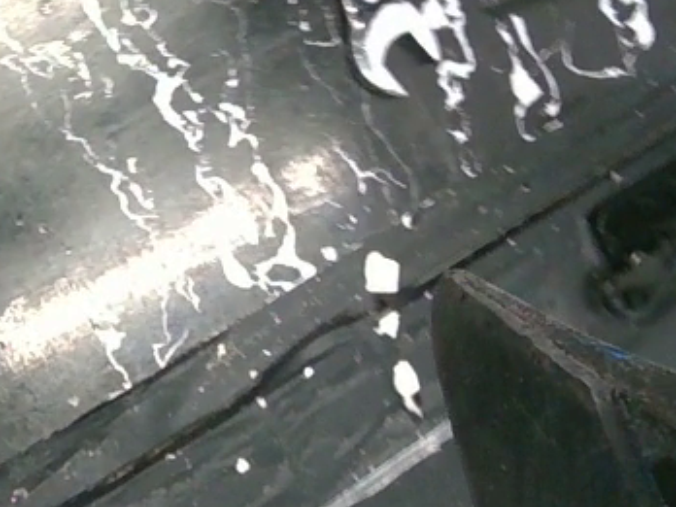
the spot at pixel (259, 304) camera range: 39.1 centimetres
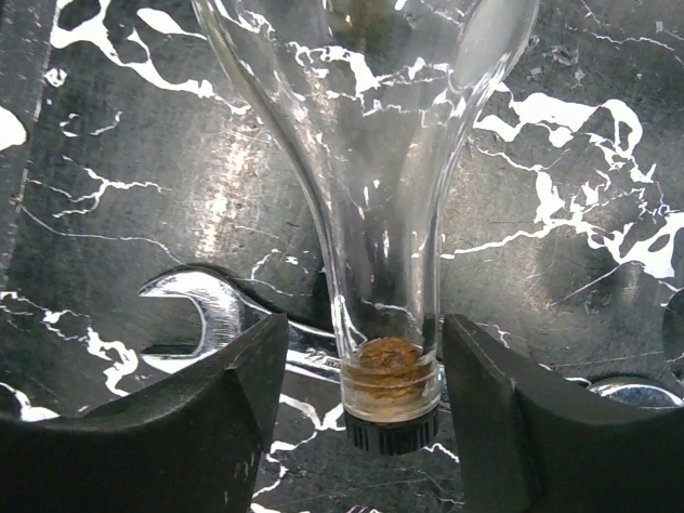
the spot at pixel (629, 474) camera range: 4.3 centimetres
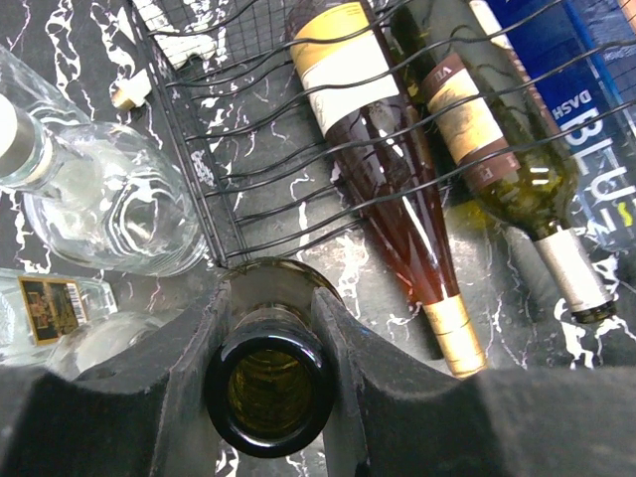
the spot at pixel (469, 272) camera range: 39.2 centimetres
